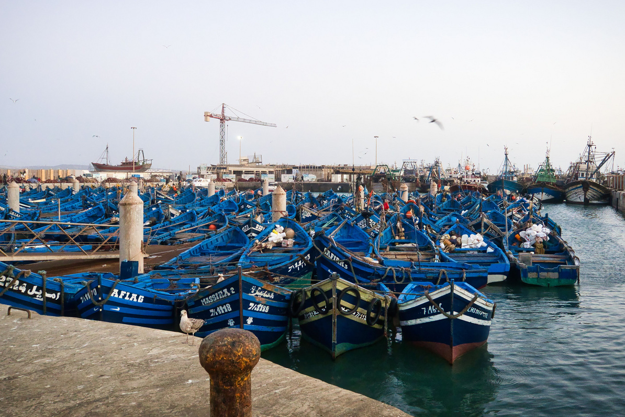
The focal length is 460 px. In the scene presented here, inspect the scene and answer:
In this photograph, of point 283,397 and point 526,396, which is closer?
point 283,397

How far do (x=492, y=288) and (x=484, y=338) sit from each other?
24.4ft

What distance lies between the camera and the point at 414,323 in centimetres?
1199

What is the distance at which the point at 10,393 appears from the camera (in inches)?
208

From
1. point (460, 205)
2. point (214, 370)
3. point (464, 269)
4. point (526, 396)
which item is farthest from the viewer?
point (460, 205)

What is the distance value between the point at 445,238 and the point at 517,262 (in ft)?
10.9

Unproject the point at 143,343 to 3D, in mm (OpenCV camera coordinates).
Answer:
(-2356, 1896, 6793)

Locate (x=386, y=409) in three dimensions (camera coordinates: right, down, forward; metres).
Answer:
(0.78, 2.08, 4.83)

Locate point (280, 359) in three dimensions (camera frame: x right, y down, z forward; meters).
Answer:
(-0.80, 3.90, 12.23)

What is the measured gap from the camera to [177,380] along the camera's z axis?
547 centimetres

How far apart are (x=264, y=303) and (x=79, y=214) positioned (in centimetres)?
2373

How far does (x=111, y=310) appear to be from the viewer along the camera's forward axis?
442 inches

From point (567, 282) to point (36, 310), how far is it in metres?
18.4

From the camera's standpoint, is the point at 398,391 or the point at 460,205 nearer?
the point at 398,391

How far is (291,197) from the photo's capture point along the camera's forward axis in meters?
51.6

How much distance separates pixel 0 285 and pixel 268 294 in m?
5.96

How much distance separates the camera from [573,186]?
70.2 meters

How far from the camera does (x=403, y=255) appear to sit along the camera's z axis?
19720mm

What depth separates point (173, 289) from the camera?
1313 centimetres

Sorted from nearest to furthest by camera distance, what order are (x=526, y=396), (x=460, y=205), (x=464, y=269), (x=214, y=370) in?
1. (x=214, y=370)
2. (x=526, y=396)
3. (x=464, y=269)
4. (x=460, y=205)

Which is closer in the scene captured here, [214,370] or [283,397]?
[214,370]

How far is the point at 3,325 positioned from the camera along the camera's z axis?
7764mm

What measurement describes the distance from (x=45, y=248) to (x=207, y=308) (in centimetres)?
1303
